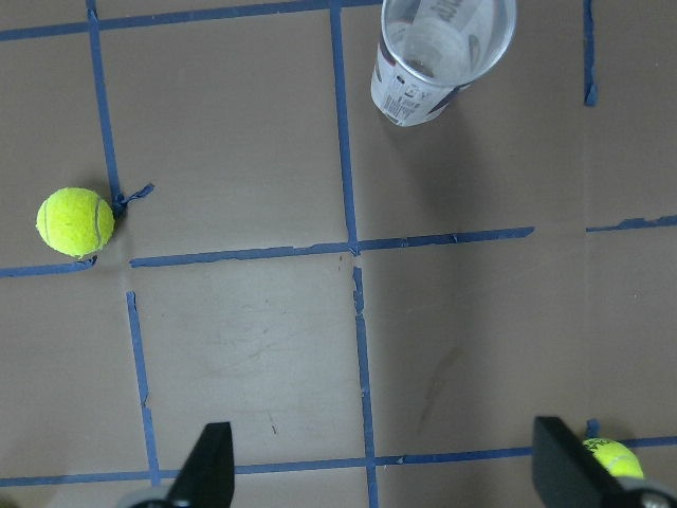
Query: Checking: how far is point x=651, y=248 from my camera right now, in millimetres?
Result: That's 500 millimetres.
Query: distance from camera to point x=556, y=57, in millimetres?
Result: Estimated at 478 millimetres.
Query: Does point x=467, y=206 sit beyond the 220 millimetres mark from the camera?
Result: yes
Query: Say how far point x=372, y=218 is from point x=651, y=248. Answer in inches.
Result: Around 11.3 inches, point to point.
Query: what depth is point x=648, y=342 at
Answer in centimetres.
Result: It's roughly 51.3 centimetres from the lens.
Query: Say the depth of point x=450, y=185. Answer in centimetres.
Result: Maybe 49.6 centimetres.
